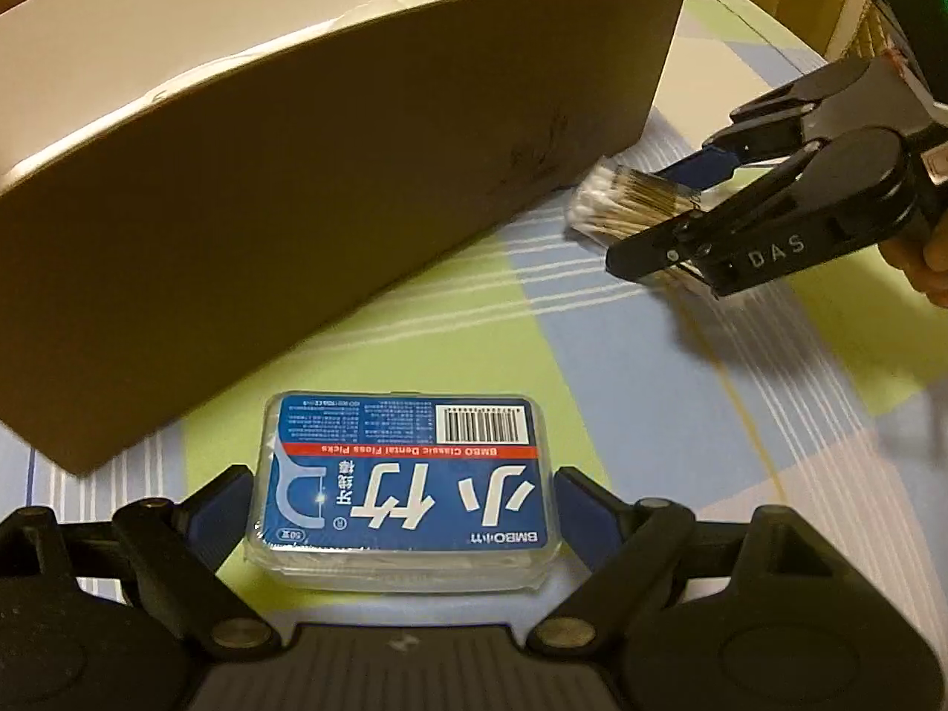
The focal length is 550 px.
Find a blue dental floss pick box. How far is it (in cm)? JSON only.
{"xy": [397, 491], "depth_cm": 14.0}
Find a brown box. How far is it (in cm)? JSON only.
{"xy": [157, 163], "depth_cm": 12.4}
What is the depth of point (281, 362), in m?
0.216
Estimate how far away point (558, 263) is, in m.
0.246
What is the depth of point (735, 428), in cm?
19.5
